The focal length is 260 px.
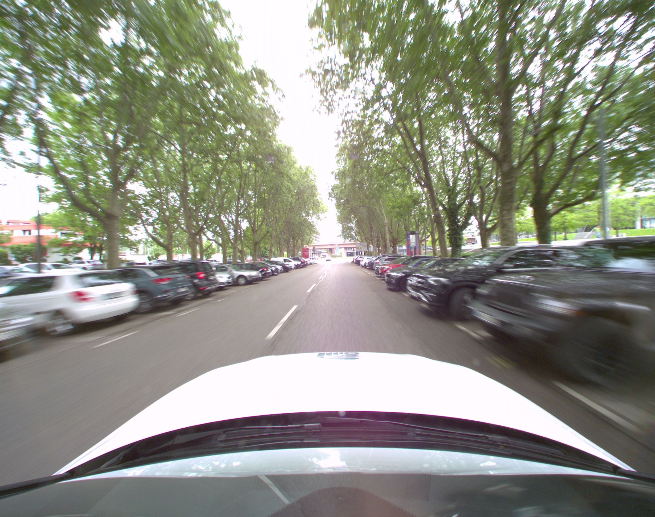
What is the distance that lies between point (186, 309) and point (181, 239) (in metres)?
68.4

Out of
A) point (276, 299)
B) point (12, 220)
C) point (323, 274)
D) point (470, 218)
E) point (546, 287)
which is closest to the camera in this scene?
point (546, 287)

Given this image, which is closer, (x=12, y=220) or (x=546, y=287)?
(x=546, y=287)

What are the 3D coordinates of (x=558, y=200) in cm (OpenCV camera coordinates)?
(1570, -392, 1702)

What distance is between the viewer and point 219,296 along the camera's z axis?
37.3 feet

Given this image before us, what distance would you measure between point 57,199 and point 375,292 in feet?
91.0

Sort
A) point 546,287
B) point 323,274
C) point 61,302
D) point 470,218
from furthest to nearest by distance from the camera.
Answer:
point 470,218, point 323,274, point 61,302, point 546,287

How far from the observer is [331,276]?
19323 millimetres

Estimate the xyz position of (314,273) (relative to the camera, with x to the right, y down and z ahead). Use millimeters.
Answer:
(-1209, 1353, 23860)

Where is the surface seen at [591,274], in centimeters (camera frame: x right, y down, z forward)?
(362, 22, 345)

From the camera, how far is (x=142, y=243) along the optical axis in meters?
47.6

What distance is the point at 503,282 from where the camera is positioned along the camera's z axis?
397 centimetres

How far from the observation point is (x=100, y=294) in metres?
6.52

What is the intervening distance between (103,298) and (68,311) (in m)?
0.64

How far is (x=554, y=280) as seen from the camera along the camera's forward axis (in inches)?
122

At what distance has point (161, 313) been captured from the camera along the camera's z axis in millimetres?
8366

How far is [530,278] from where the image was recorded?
3.55m

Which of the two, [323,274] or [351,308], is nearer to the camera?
[351,308]

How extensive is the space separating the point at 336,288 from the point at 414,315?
6.07 m

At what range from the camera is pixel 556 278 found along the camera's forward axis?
3051 millimetres

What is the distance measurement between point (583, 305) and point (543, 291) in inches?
15.7

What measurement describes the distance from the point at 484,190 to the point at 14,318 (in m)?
30.5
